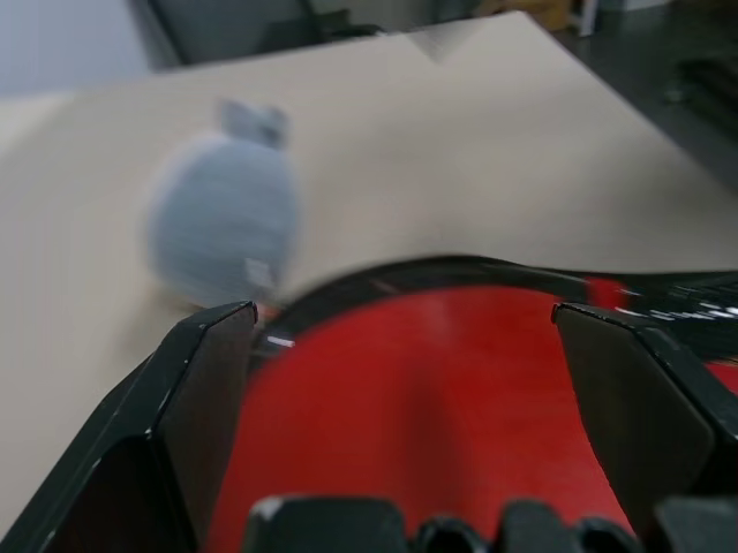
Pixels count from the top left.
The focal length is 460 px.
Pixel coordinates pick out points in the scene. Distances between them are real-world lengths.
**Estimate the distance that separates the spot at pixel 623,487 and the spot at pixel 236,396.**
7.1cm

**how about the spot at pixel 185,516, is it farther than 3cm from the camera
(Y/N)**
Y

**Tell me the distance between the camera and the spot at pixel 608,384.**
8.1cm

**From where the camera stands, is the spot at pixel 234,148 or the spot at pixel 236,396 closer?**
The spot at pixel 236,396

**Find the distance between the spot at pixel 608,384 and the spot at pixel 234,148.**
17.1cm

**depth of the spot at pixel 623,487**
7.5cm

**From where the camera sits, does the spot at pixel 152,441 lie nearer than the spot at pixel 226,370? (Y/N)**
Y

